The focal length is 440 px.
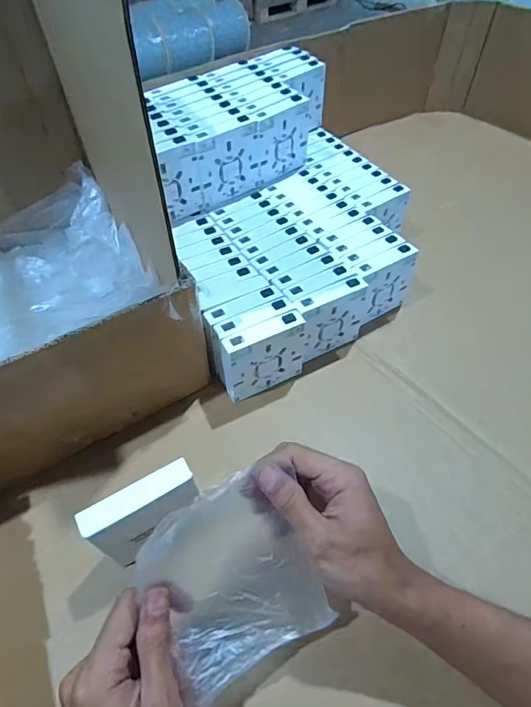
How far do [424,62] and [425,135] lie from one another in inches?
6.09

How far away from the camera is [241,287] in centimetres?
46.5

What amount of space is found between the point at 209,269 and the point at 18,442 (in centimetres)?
25.0

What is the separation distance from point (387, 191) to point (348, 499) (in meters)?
0.438

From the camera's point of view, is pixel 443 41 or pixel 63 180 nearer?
pixel 63 180

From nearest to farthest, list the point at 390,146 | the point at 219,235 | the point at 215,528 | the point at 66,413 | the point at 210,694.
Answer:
the point at 210,694 → the point at 215,528 → the point at 66,413 → the point at 219,235 → the point at 390,146

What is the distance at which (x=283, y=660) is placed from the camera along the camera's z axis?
0.333 m

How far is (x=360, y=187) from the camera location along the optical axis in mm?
585

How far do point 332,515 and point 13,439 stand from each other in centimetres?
28.6

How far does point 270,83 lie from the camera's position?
575 millimetres

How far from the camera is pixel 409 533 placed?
15.27 inches

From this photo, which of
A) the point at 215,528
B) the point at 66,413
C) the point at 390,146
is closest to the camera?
the point at 215,528

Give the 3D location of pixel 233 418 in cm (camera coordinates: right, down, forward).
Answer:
(-3.4, 7.0, 46.7)

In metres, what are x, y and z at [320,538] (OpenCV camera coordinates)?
(0.036, 0.119, 0.281)

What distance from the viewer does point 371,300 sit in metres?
0.518

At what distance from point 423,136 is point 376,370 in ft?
1.851

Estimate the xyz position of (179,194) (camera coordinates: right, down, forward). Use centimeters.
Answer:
(-10.2, -18.8, 51.6)

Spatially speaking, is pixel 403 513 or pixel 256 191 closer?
pixel 403 513

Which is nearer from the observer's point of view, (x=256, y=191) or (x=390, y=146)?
(x=256, y=191)

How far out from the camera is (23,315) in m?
0.470

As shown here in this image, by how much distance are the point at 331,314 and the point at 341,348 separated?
66mm

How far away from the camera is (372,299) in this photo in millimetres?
518

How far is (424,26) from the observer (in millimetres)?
805
